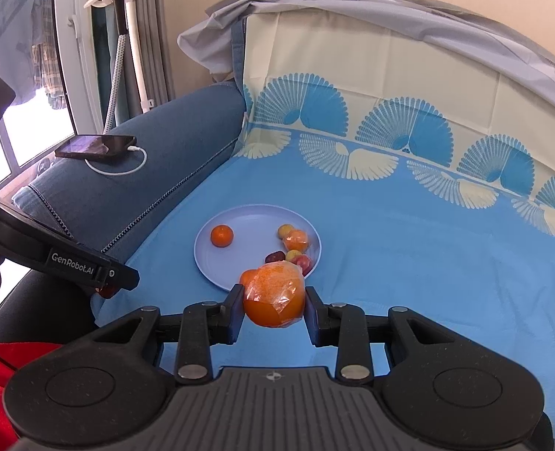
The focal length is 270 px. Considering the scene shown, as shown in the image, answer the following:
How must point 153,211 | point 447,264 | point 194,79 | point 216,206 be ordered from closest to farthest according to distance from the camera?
point 447,264
point 153,211
point 216,206
point 194,79

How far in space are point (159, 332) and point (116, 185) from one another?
15.35 inches

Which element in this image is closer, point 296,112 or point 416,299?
point 416,299

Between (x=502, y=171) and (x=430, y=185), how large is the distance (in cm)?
26.7

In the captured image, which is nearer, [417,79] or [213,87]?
[417,79]

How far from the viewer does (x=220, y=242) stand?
1.451 ft

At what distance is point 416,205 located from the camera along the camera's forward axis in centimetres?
54.9

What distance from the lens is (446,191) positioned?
58.7 cm

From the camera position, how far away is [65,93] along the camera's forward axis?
809mm

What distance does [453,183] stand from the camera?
2.007 ft

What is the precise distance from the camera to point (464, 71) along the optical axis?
50.9cm

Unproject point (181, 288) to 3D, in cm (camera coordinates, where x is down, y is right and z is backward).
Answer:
(9.3, -14.3, -38.5)

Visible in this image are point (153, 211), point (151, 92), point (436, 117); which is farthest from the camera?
point (151, 92)

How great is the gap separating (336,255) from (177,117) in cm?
44.4

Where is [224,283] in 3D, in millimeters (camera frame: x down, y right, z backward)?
(85, -77, -393)

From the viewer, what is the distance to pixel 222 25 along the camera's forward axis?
0.652m

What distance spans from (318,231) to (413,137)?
0.412m

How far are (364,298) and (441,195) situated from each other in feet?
1.227

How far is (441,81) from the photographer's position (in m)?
0.549

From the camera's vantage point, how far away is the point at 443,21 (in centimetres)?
45.3

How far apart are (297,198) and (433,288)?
0.320 meters

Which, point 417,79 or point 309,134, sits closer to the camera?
point 417,79

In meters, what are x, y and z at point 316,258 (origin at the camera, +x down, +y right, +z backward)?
(0.049, 0.059, -0.414)
